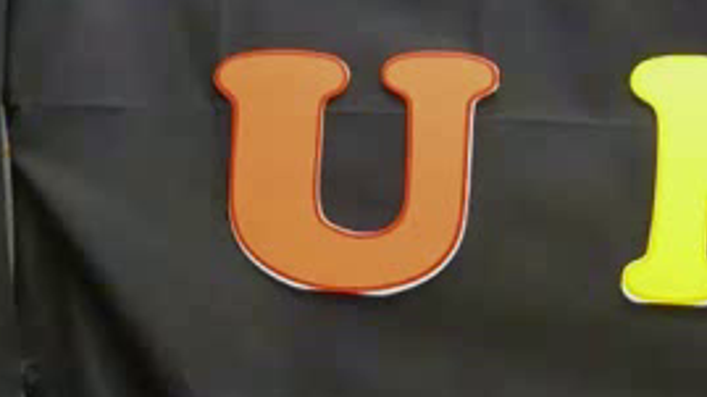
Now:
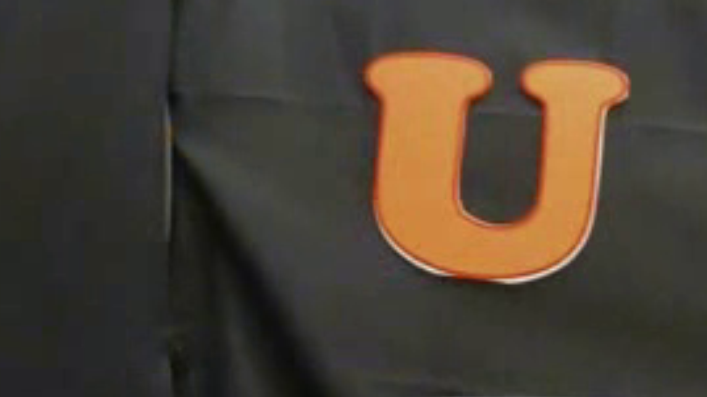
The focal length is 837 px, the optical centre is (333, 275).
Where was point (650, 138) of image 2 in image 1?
[524, 131]
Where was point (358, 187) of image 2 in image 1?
[212, 198]
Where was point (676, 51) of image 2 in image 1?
[550, 38]
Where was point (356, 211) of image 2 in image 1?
[211, 224]
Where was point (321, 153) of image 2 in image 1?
[172, 163]
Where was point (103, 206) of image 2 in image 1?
out of view
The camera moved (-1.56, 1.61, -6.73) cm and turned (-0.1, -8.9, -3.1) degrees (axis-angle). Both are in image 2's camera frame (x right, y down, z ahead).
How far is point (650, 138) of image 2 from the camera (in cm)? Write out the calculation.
Match in image 1: (524, 131)
Lens distortion: too large to triangulate
Estimated depth ≈ 85.9 cm
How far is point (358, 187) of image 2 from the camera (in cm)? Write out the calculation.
Match in image 1: (212, 198)
Lens distortion: too large to triangulate
Estimated depth ≈ 100.9 cm
